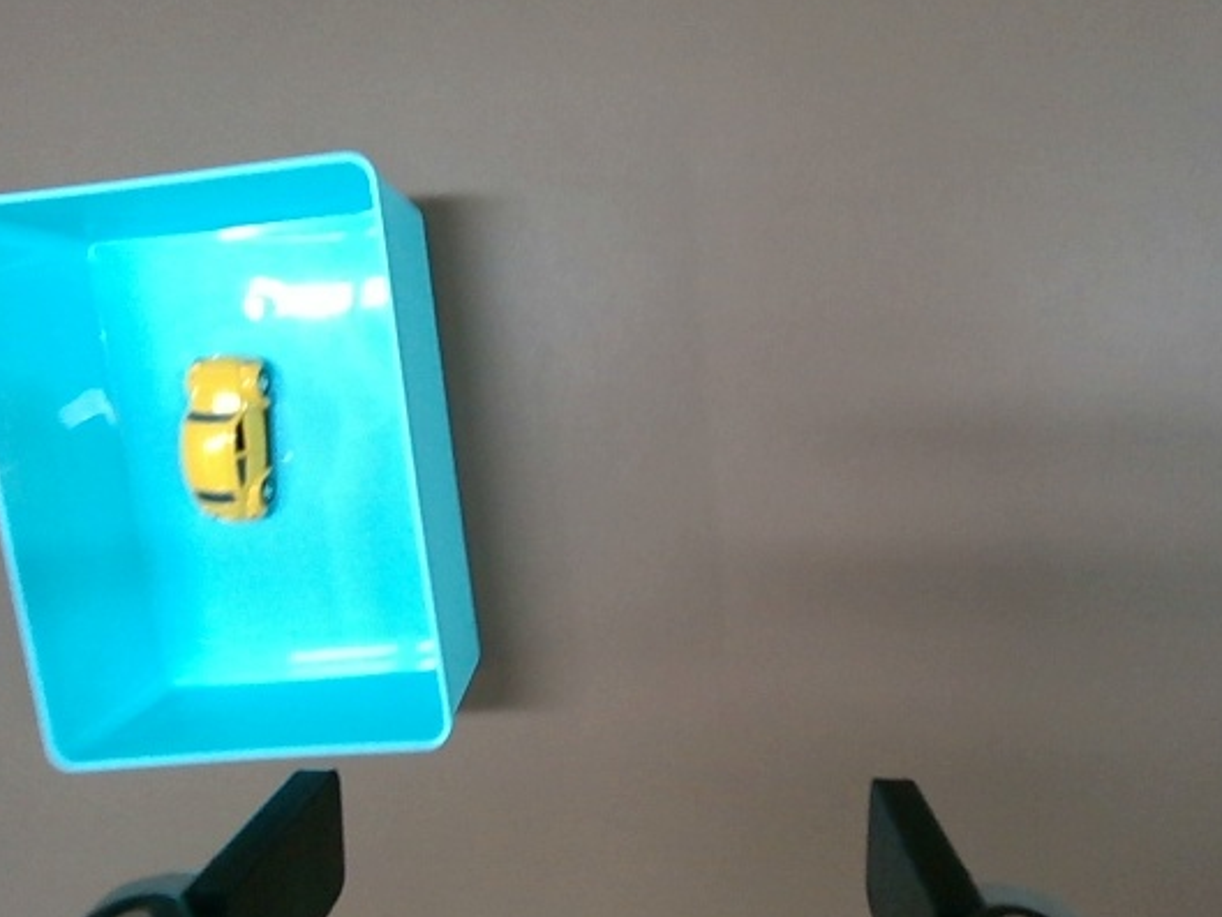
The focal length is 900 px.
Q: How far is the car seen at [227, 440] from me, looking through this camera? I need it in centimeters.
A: The depth is 54.5 cm.
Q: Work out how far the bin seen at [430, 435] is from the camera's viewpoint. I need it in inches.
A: The camera is 20.7 in from the bin seen at [430, 435].
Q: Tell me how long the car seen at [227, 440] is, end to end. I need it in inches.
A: I'd guess 4.0 in.
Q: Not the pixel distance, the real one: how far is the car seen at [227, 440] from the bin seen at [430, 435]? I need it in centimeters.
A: Straight line: 13.1 cm.
